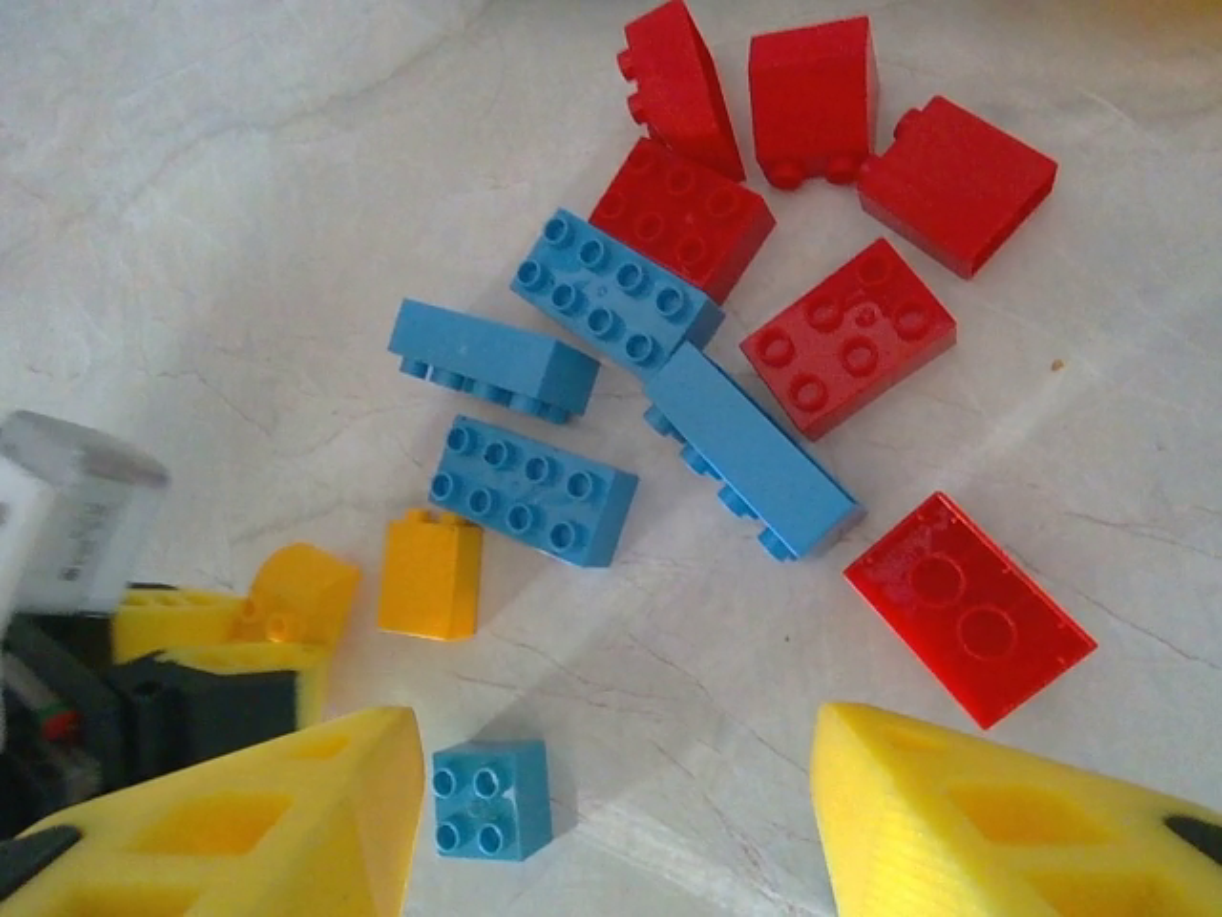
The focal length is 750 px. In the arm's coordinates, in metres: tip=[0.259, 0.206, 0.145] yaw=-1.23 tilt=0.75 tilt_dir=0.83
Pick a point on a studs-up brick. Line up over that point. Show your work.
Studs-up brick: pixel (871, 323)
Spot straight below the gripper: (803, 660)
Offset right in the picture ≈ 0.027 m
Offset up in the picture ≈ 0.089 m
Picture right, in the arm's axes = (cos(yaw), sin(yaw)) = (cos(-1.23), sin(-1.23)) = (0.334, -0.942)
Picture up, in the arm's axes = (-sin(yaw), cos(yaw)) = (0.942, 0.334)
Move = offset right × picture right + offset up × picture up = 0.027 × (0.334, -0.942) + 0.089 × (0.942, 0.334) = (0.093, 0.004) m
Goal = tip + move = (0.259, 0.206) + (0.093, 0.004) = (0.352, 0.210) m
Distance to move = √(0.093² + 0.004²) = 0.093 m
Lined up before the move (within 0.02 m)? 0.093 ≥ 0.02, so no
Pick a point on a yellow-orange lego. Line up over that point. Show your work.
Yellow-orange lego: pixel (430, 568)
Spot straight below the gripper: (803, 660)
Offset right in the picture ≈ -0.119 m
Offset up in the picture ≈ 0.029 m
Picture right, in the arm's axes = (cos(yaw), sin(yaw)) = (cos(-1.23), sin(-1.23)) = (0.334, -0.942)
Picture up, in the arm's axes = (-sin(yaw), cos(yaw)) = (0.942, 0.334)
Move = offset right × picture right + offset up × picture up = -0.119 × (0.334, -0.942) + 0.029 × (0.942, 0.334) = (-0.012, 0.122) m
Goal = tip + move = (0.259, 0.206) + (-0.012, 0.122) = (0.247, 0.328) m
Distance to move = √((-0.012)² + 0.122²) = 0.123 m
Lined up before the move (within 0.02 m)? 0.123 ≥ 0.02, so no
